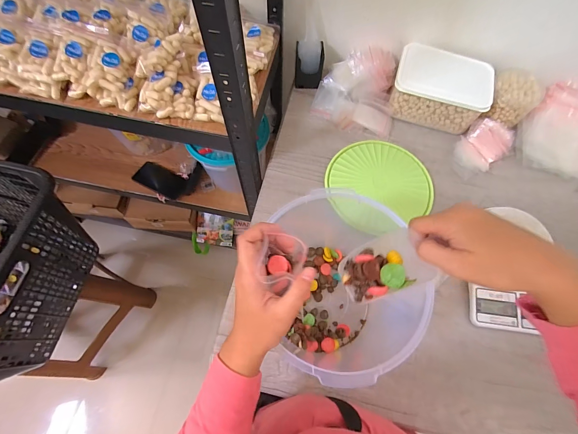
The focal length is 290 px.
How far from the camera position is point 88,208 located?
1.156 metres

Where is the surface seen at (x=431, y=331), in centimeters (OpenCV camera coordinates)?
(23.8, 19.2, 49.2)

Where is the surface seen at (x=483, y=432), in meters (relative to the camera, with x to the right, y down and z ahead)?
(0.287, 0.318, 0.433)

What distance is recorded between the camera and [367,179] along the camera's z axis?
580 mm

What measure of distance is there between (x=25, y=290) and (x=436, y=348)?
0.745 metres

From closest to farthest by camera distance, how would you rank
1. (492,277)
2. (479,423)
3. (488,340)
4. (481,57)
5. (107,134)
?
(492,277), (479,423), (488,340), (481,57), (107,134)

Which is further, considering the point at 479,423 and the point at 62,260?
the point at 62,260

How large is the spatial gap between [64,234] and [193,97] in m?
0.415

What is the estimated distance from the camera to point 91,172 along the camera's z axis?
889mm

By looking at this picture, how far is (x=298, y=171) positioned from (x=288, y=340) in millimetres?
320

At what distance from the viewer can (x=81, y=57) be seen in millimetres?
513

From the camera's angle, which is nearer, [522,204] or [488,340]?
[488,340]

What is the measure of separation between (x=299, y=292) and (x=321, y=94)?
543 mm

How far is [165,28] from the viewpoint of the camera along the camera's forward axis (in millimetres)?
558

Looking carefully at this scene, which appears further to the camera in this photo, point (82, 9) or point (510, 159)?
point (510, 159)

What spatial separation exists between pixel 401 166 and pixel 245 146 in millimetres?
312

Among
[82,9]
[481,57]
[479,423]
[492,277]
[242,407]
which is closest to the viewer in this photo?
[492,277]

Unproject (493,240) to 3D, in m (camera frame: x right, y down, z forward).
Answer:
(0.158, 0.018, 0.227)

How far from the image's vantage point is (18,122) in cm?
90.4

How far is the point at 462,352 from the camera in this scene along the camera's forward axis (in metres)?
0.480

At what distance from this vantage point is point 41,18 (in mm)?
539

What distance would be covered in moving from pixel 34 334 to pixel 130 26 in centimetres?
65.7

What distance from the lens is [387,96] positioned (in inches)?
25.11
